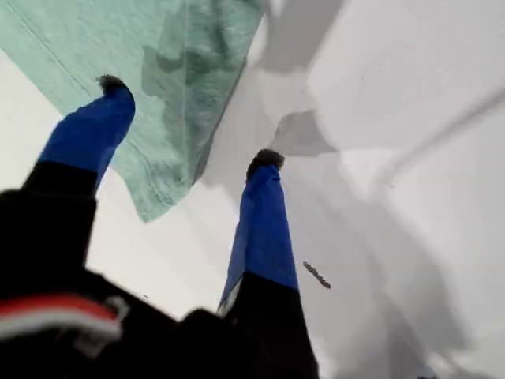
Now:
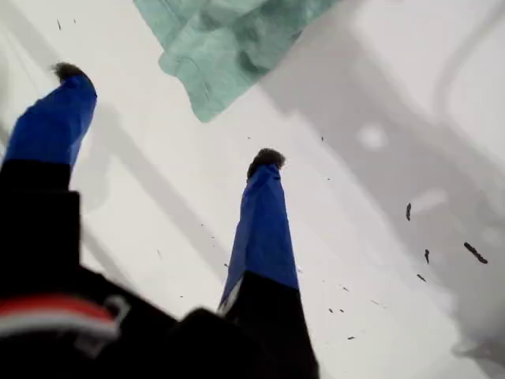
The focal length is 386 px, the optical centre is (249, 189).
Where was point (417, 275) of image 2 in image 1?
hidden
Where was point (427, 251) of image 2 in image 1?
hidden
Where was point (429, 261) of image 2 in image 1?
hidden
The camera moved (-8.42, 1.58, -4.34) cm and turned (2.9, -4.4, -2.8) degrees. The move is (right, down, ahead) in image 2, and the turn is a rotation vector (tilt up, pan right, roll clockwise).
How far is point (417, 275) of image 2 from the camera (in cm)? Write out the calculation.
Match in image 1: hidden, so can't triangulate
Depth by eye ≈ 23.3 cm
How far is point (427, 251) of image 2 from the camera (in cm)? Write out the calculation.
Match in image 1: hidden, so can't triangulate
Depth by eye ≈ 22.2 cm
